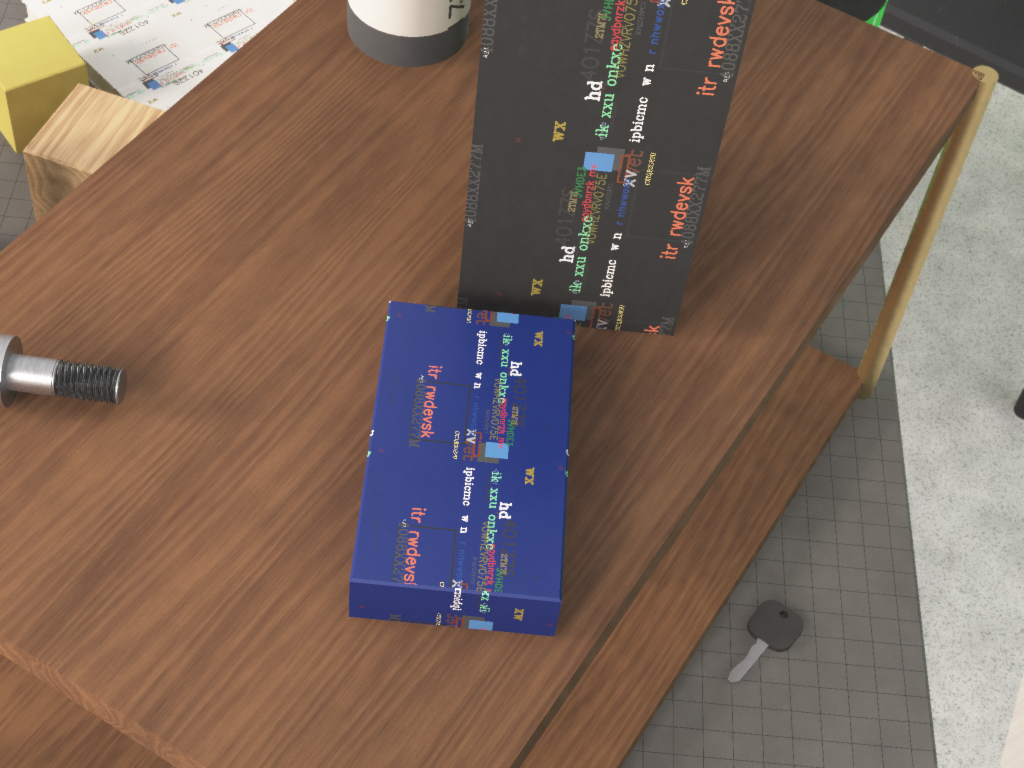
Tell me how far into the scene the key near (x=768, y=634) sits, measured from the camera. No need to be exact. Tell me briefly.
Estimated at 75 cm.

Tell me how far into the scene the block near (x=35, y=78) sits, measured from the camera. No need to be exact. Tell me briefly.
Estimated at 87 cm.

Tell me how far into the scene the box near (x=466, y=472) sits, measured from the camera. No need to be exact. Tell me briefly.
Estimated at 52 cm.

Tell me how far into the scene the bolt near (x=55, y=376) sits, measured from the camera. No need to be exact. Tell me briefly.
Estimated at 53 cm.

Tell me how far into the scene the spot at (x=606, y=393) sits, measured from the camera. No need to be exact. Tell me briefly.
Estimated at 57 cm.

Tell me how far into the scene the spot at (x=613, y=231) sits, measured from the camera. No need to be exact. Tell me briefly.
Estimated at 55 cm.

Distance from the box near (x=466, y=472) to the block near (x=35, y=78)? No need to be exact. Tell me briefly.
My estimate is 46 cm.

How far away from the viewer does the spot at (x=440, y=361) sit? No need to be exact. Tell me briefly.
Maybe 54 cm.

